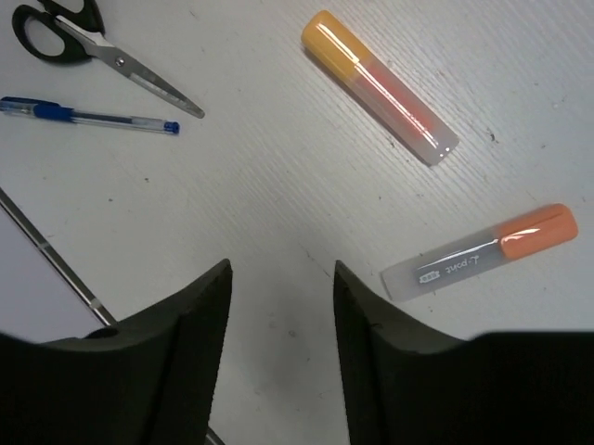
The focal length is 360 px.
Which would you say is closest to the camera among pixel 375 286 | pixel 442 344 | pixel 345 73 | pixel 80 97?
pixel 442 344

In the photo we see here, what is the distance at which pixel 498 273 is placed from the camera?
23.4 centimetres

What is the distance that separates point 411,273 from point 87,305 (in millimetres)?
252

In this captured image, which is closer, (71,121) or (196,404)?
(196,404)

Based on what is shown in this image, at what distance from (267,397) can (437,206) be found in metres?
0.19

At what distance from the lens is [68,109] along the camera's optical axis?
0.879 feet

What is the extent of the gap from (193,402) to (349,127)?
0.19m

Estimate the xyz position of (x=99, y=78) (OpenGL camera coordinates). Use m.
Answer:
(-0.146, 0.111, -0.265)

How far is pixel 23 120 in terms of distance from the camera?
28.1 cm

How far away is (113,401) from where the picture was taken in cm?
5.7

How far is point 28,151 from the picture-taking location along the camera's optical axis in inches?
11.19

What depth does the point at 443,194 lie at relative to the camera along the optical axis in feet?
0.77

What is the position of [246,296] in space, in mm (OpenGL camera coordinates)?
(-37, -50, -267)

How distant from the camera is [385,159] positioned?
0.778 feet

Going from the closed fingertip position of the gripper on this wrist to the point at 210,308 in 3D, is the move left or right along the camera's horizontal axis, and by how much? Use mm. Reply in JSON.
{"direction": "left", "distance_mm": 20}

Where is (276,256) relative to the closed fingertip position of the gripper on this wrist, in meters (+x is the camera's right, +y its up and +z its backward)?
(-0.009, -0.004, -0.110)

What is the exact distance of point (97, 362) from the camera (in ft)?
0.16

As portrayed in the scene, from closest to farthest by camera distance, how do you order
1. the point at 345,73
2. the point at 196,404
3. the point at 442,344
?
the point at 442,344, the point at 196,404, the point at 345,73

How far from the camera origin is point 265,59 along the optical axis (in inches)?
9.55

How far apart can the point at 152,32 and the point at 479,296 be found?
0.944ft

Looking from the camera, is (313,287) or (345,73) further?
(313,287)

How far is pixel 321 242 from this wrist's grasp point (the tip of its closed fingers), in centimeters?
10.5

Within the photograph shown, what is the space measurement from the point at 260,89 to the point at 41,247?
0.720ft

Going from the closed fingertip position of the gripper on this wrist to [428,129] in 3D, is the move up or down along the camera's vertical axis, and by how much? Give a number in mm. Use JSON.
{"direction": "up", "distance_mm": 76}

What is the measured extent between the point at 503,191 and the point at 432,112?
0.222ft

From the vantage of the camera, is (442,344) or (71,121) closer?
(442,344)

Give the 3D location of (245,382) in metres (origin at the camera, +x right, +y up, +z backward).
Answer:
(-0.040, -0.118, -0.276)
